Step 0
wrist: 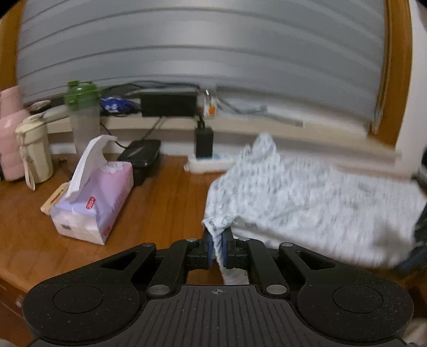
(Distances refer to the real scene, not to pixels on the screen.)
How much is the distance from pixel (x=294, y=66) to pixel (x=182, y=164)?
Around 42.2 cm.
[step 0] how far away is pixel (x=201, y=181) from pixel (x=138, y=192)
Around 13.5 cm.
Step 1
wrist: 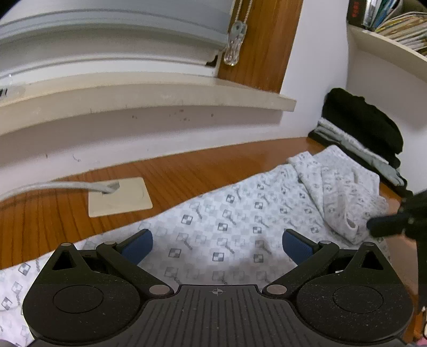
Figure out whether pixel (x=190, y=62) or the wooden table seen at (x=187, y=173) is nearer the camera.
The wooden table seen at (x=187, y=173).
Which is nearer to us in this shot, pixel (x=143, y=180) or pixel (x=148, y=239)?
Pixel (x=148, y=239).
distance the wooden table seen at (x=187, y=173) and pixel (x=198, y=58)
Around 23.2 cm.
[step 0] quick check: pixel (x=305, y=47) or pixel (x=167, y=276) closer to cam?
Pixel (x=167, y=276).
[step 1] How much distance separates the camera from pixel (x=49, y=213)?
Around 14.5 cm.
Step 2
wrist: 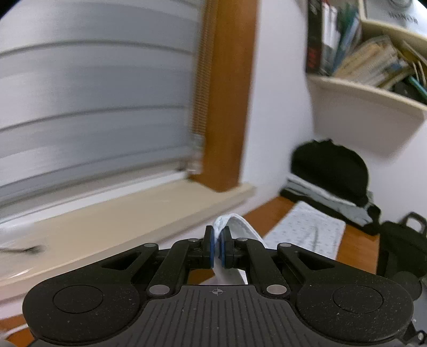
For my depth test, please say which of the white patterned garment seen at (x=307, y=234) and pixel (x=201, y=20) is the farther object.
The white patterned garment seen at (x=307, y=234).
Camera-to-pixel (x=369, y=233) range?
Around 51.4 cm.
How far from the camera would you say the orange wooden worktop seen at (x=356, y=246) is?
Around 46.5 cm.
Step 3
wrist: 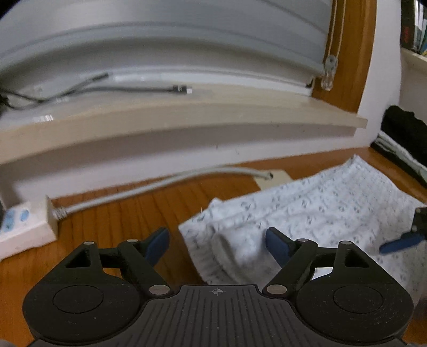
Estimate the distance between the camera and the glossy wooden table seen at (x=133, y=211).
Around 21.0 cm.
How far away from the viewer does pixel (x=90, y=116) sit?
Around 14.5 cm.
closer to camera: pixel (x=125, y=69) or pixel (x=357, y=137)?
Pixel (x=125, y=69).
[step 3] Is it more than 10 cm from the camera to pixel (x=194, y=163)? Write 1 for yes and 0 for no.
1
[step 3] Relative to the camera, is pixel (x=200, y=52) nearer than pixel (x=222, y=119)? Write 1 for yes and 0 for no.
0
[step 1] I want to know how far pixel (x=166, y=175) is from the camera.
Around 24.4 cm.
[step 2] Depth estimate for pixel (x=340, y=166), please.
Around 61.3 cm.
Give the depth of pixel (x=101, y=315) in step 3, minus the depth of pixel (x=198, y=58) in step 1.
-28.4 cm.
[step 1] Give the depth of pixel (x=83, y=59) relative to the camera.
Around 19.4 cm.
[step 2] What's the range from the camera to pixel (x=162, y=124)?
Around 37.2 cm.
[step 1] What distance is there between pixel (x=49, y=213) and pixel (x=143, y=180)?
Around 11.9 cm.
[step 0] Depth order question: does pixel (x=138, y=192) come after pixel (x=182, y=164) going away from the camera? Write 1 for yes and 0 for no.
0
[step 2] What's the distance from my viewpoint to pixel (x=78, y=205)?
Around 31.5 cm.
